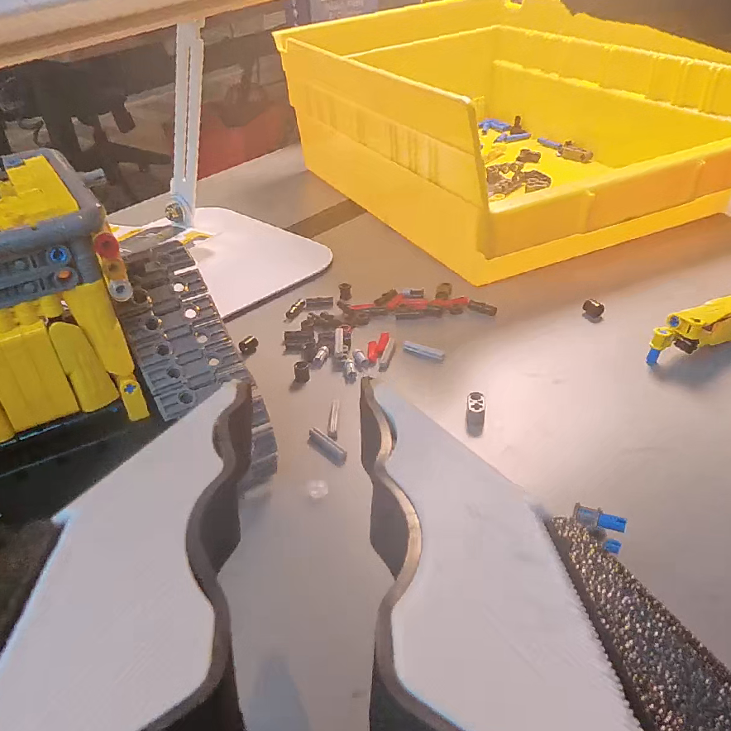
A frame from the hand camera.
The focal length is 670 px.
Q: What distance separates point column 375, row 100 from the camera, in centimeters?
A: Approximately 43.2 cm.
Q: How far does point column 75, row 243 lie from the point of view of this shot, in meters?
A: Point column 75, row 243 sits about 0.221 m away.
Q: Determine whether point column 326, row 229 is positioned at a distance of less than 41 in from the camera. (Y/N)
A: Y.
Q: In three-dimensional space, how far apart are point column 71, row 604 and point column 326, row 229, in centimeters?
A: ~43.5 cm
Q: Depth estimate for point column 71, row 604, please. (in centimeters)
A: Maybe 7.6 cm.
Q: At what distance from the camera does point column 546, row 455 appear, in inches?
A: 11.0 in, roughly.
